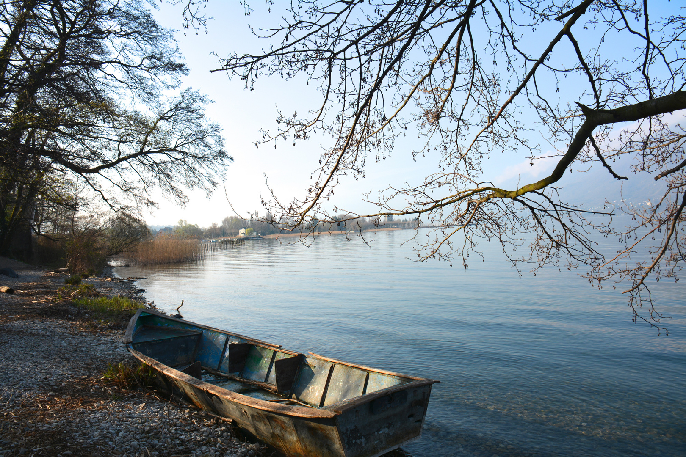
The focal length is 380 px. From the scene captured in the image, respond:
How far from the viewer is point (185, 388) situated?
5504 mm

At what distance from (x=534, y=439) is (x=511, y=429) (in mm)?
335

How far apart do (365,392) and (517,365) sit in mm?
5063

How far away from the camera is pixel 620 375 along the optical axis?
312 inches

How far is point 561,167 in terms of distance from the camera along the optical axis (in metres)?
4.06

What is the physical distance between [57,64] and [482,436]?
12373 millimetres

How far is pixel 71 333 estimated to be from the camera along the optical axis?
8.80 m

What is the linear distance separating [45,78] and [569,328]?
15409 mm

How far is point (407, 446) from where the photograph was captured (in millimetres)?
5449

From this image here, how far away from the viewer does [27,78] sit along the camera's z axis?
363 inches

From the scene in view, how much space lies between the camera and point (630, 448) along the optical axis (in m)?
5.44

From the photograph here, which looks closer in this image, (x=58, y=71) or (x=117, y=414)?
(x=117, y=414)

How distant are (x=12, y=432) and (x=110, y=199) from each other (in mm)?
15065

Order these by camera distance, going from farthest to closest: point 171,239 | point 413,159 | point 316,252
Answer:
1. point 316,252
2. point 171,239
3. point 413,159

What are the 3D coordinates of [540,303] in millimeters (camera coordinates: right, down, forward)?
(7605, 2894, 14758)

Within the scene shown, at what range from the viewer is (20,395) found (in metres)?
5.12

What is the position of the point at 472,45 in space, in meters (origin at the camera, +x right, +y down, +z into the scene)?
(1.70, -2.40, 5.03)

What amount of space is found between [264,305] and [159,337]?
9.00 m

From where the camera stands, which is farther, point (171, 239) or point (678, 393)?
point (171, 239)

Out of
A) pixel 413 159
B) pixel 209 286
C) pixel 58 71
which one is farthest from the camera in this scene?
pixel 209 286

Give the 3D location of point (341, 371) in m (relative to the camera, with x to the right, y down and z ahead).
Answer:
(-0.02, 2.07, 5.54)

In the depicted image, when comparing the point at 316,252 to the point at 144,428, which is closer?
the point at 144,428

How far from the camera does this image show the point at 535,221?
15.7 feet
